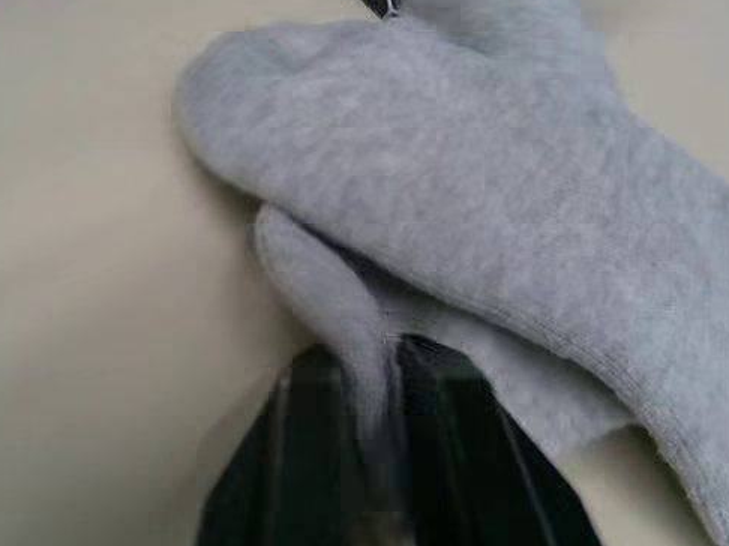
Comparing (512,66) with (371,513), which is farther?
(512,66)

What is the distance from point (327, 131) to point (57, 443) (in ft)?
0.22

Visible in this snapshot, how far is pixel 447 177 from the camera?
0.10m

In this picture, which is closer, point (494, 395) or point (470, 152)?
point (494, 395)

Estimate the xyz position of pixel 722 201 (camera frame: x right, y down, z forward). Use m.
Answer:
(0.076, -0.015, 0.128)

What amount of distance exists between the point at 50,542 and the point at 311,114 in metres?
0.08

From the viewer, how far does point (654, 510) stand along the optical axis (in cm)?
9.9

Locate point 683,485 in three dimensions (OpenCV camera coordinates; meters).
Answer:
(0.054, 0.036, 0.099)

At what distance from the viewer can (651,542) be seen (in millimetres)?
98

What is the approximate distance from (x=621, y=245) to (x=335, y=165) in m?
0.05

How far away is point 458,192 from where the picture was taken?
0.331 feet

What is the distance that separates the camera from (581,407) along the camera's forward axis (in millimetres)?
97

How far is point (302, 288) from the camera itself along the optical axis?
9.4 centimetres

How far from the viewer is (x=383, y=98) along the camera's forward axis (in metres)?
0.11

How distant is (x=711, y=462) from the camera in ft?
0.32

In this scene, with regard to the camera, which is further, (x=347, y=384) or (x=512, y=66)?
(x=512, y=66)

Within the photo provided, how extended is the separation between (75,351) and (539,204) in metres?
0.08

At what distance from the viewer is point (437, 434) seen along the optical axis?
0.234ft

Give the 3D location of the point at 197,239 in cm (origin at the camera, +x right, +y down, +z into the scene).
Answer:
(-3.2, -0.6, 11.0)

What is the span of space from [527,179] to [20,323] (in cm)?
9.3

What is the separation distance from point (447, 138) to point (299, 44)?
36 mm
